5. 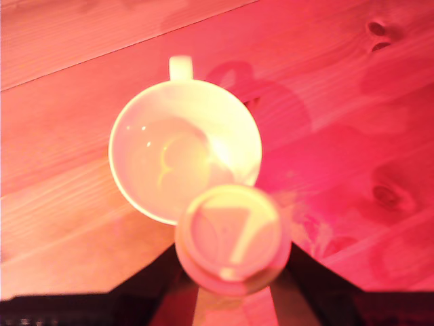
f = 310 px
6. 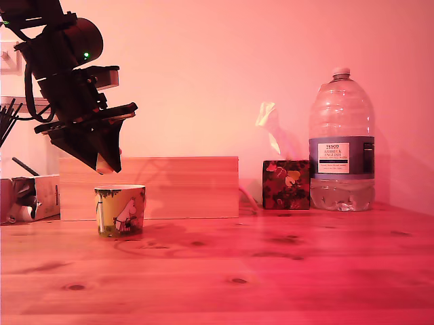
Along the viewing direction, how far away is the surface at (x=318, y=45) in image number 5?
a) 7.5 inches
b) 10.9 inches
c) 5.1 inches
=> b)
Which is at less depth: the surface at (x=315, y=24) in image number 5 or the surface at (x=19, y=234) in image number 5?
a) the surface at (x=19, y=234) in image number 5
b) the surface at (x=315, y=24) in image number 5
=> a)
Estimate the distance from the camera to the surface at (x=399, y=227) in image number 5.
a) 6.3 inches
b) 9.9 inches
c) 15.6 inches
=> b)
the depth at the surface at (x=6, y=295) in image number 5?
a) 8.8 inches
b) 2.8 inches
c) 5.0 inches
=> a)
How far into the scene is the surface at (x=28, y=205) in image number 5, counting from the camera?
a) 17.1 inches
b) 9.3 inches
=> b)
